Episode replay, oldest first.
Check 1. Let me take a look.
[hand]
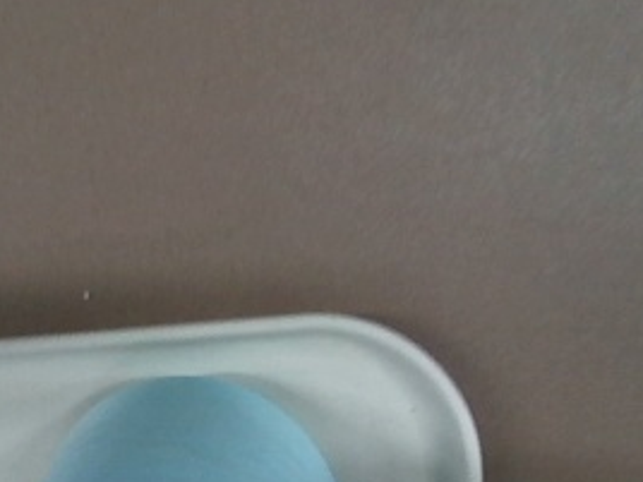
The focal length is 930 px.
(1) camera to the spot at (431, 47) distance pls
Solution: 8.1 in
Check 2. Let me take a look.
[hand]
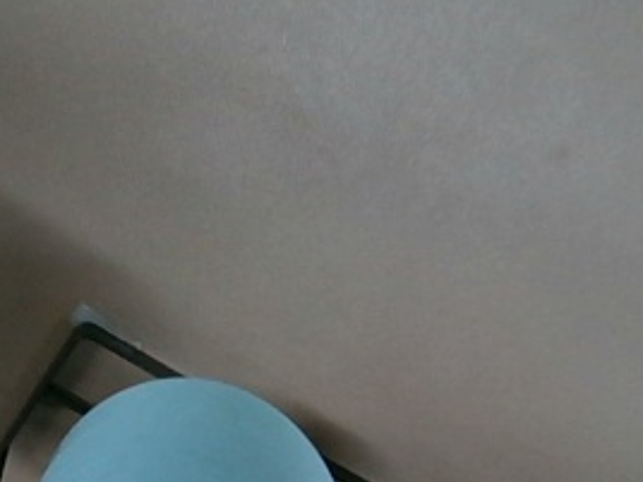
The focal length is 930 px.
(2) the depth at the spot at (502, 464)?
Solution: 15.0 in
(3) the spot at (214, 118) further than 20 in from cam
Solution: no
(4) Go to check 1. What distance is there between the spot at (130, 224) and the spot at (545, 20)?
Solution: 3.8 in
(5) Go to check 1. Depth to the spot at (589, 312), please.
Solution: 8.2 in
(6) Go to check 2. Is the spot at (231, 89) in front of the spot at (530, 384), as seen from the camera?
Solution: yes
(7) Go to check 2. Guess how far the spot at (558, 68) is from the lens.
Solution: 13.6 in
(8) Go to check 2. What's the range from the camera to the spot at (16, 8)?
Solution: 11.8 in
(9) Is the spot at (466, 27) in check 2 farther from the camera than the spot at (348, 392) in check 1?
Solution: yes
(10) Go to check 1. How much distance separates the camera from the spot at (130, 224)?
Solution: 8.0 in
